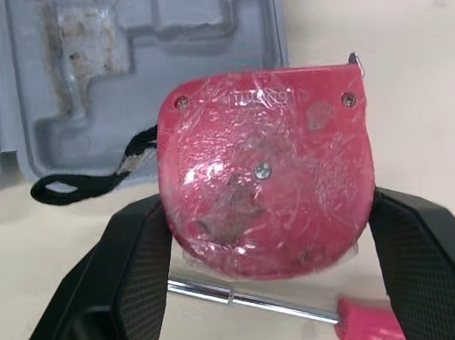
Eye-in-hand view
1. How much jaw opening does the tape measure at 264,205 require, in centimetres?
5.6cm or so.
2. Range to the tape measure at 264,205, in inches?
3.5in from the camera.
